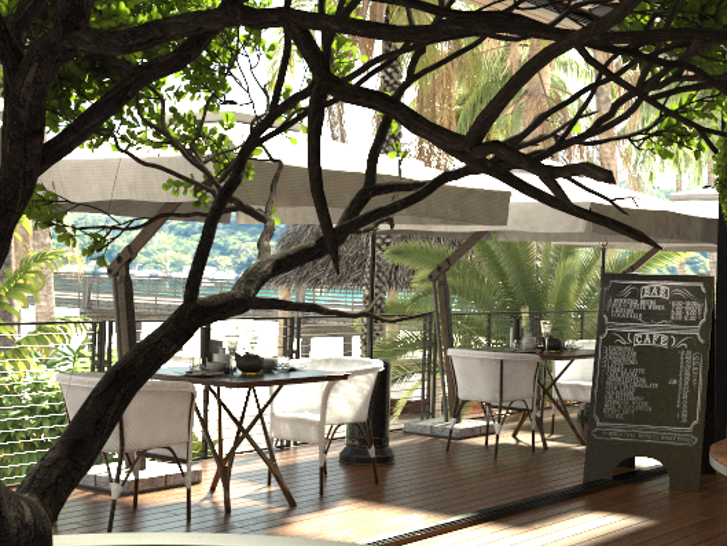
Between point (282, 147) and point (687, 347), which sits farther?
point (687, 347)

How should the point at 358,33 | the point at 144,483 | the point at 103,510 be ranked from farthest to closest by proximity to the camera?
1. the point at 144,483
2. the point at 103,510
3. the point at 358,33

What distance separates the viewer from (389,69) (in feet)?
55.5

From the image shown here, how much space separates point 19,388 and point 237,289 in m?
12.3

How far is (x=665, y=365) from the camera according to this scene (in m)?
7.97

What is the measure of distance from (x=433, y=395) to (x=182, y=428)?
4.40m

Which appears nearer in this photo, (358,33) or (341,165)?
(358,33)

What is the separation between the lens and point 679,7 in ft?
6.90

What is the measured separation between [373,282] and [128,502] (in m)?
2.46

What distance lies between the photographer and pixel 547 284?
15986mm

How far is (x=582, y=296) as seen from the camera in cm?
1634

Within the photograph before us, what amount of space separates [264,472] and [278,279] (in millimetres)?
18962

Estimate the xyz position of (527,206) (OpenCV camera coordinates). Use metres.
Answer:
(1.14, -0.46, 8.45)

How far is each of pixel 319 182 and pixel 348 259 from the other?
25162mm

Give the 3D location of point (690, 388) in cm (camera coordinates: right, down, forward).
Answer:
(215, 76, 786)

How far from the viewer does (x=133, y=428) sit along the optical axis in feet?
20.7

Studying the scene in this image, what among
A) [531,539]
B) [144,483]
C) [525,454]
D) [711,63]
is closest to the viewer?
[711,63]

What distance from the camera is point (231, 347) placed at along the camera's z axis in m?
6.88

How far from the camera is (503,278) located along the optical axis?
1700 cm

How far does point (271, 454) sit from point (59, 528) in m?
1.32

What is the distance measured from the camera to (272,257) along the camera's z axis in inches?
78.5

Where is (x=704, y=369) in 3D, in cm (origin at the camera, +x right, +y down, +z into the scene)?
(224, 63, 786)

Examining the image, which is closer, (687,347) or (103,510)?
(103,510)
